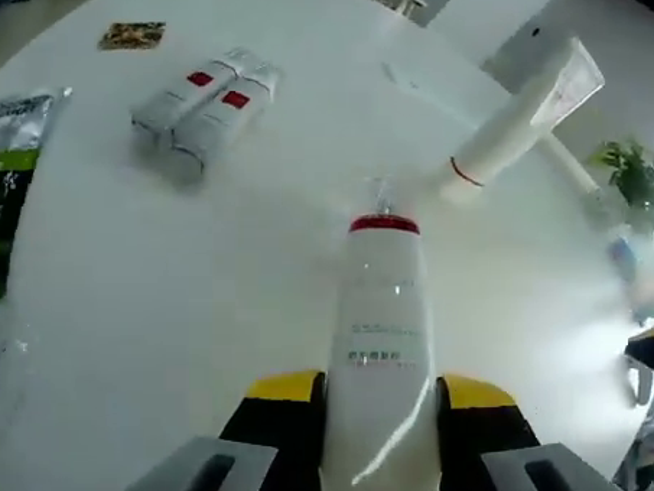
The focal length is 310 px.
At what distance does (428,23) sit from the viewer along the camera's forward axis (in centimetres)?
191.4

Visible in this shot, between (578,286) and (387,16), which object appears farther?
(387,16)

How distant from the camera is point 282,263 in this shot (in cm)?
16.3

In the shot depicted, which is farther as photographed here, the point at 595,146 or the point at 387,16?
the point at 595,146

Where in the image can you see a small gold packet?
(130, 36)

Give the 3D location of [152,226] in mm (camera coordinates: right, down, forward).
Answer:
(-91, -9, 140)

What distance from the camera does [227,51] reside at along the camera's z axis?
0.787 feet

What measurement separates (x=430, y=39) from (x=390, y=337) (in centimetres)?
88.4

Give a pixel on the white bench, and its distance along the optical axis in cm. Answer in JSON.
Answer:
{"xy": [172, 279], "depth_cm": 13.3}

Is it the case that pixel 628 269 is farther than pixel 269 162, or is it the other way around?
pixel 628 269

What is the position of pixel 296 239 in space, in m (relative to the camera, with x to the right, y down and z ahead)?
(-0.017, -0.004, 0.175)

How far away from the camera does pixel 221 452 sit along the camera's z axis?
0.062 meters

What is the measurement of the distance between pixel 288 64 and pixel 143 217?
0.712 ft

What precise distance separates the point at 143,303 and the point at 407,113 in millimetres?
325

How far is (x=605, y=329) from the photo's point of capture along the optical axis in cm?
33.4

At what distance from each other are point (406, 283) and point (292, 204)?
0.305 feet

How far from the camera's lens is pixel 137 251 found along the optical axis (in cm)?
13.0

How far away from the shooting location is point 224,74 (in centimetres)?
17.8

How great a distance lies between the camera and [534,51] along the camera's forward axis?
2.108m
